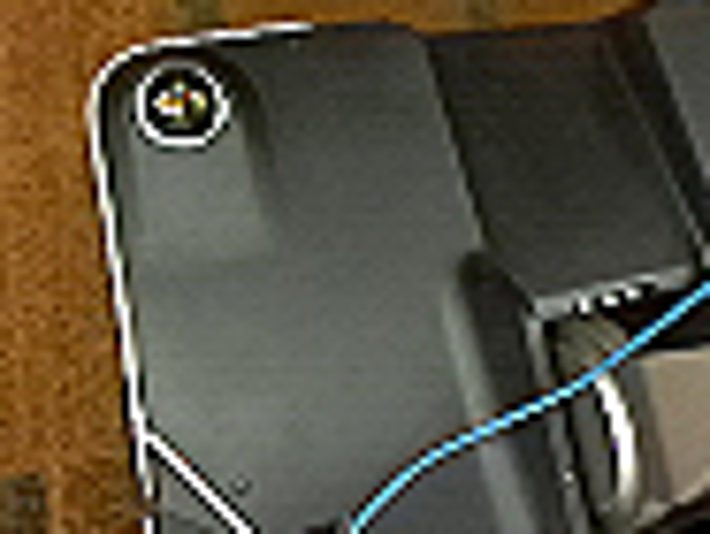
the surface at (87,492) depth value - 69.3 cm.
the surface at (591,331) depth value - 41.5 cm.
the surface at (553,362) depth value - 41.8 cm.
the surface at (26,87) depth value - 72.0 cm.
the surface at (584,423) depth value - 39.9 cm.
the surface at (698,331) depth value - 37.2 cm.
